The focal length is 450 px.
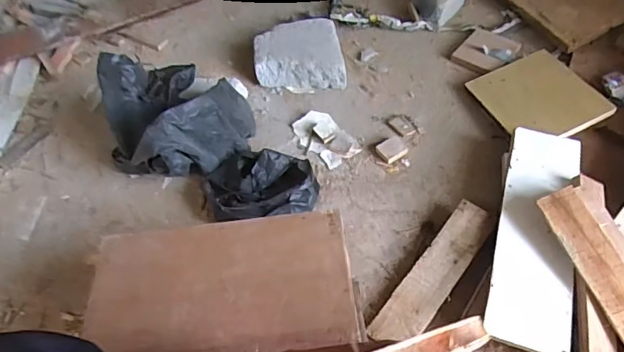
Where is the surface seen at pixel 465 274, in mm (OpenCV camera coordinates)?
(249, 160, 722)

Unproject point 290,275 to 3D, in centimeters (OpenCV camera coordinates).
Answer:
(-2.6, 12.2, 55.3)

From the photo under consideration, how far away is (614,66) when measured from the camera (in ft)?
3.076

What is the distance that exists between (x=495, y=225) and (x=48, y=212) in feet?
2.769

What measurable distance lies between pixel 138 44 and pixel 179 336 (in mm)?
904

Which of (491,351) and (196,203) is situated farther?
(196,203)

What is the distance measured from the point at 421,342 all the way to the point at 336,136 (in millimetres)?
722

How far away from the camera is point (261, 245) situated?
0.575m

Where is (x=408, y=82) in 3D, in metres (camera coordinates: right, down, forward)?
(0.219, -0.212, 1.015)

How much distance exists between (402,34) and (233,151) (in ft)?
1.769

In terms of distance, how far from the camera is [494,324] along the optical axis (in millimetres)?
652

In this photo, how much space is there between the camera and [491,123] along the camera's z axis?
0.907 m

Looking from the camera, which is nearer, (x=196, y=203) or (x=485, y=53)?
(x=196, y=203)

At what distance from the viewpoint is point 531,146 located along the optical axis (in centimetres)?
81.6

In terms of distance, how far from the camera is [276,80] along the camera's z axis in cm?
103.9

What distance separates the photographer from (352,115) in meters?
0.971

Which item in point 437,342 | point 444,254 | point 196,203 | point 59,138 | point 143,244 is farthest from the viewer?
point 59,138

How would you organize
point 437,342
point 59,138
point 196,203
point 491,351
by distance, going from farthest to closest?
point 59,138
point 196,203
point 491,351
point 437,342

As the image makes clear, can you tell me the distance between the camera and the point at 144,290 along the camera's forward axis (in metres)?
0.559

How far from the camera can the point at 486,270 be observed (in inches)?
27.73

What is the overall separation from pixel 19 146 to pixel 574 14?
129.4cm

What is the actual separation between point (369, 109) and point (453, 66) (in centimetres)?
23.2

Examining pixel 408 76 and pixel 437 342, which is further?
pixel 408 76
